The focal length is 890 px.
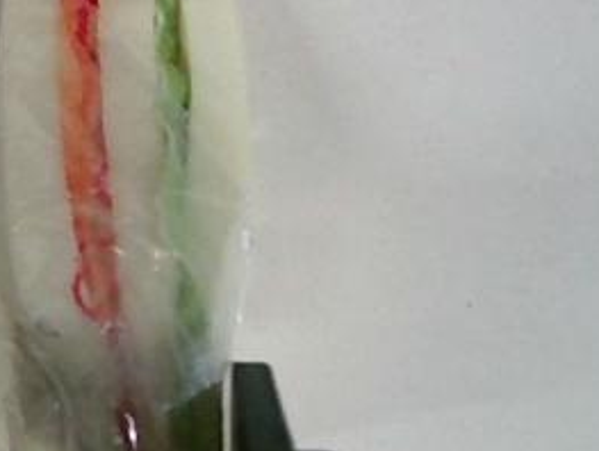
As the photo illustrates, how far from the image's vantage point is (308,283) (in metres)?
0.24

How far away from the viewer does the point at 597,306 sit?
0.867ft

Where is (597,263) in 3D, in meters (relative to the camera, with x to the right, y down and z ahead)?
(0.080, 0.009, 0.258)

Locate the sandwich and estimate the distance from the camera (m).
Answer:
(115, 244), 0.144 m

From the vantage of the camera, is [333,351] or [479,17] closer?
[479,17]

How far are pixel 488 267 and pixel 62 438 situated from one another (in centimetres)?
14.0

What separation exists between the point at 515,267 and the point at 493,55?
2.39 inches

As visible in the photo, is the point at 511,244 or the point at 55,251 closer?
the point at 55,251

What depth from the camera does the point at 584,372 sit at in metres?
0.27

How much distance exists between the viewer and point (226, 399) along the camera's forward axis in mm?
151

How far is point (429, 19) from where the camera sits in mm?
216

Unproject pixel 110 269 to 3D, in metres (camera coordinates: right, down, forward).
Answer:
(-0.031, 0.007, 0.143)

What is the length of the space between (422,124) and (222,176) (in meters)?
0.09

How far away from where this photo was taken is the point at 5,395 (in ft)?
0.48

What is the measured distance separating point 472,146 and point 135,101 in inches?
4.30

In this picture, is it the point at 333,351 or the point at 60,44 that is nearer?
the point at 60,44

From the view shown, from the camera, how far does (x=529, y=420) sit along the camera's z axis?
0.28 metres

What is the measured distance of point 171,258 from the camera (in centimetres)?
14.6

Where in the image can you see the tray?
[518,60]
